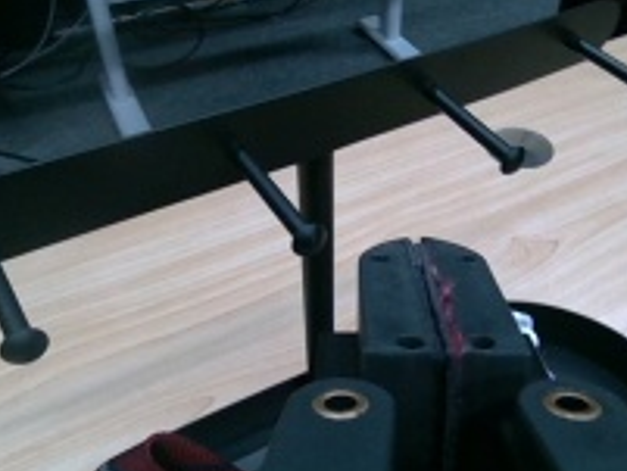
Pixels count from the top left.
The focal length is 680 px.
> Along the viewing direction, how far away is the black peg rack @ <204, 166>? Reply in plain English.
Looking through the camera, the black peg rack @ <204, 166> is about 18.2cm away.
